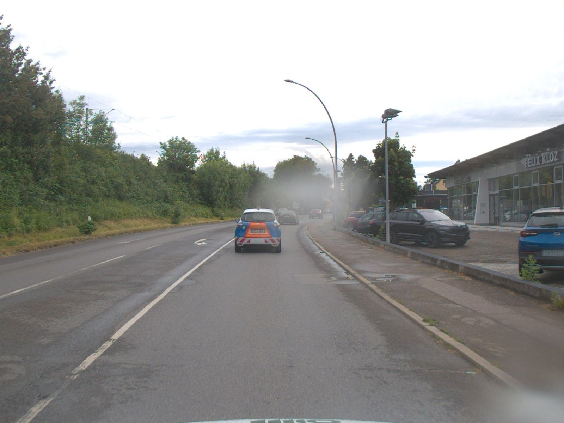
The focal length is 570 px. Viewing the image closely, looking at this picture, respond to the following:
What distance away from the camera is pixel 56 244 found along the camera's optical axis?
22.5 metres

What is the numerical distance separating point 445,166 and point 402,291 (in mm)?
46818

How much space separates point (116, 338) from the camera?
6.61 m

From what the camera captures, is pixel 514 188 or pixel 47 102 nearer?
pixel 47 102

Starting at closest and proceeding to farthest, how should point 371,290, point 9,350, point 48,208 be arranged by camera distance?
point 9,350
point 371,290
point 48,208

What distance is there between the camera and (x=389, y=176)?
92.5 ft

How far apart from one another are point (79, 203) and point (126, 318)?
89.7 feet

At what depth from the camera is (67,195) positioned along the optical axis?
31.3m

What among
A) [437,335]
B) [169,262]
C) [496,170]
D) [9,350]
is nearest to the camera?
[9,350]

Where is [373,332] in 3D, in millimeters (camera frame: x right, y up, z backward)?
(1153, -1452, -7188)

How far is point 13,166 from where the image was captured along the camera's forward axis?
26663 mm

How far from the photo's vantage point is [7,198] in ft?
79.3

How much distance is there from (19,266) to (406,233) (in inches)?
654

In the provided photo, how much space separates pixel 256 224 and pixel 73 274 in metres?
8.17

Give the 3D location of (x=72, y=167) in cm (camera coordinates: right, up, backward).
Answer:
(-1257, 248, -3377)

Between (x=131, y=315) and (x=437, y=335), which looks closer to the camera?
(x=437, y=335)

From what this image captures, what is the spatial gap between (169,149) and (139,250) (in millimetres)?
46308

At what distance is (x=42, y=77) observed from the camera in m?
29.1

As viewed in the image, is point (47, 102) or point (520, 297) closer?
point (520, 297)

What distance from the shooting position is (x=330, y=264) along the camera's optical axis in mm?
16022

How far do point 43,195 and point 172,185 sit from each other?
29.5 m

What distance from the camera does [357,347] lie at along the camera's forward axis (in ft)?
21.1

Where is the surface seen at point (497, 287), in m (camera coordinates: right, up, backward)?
(3.82, -1.29, -10.24)
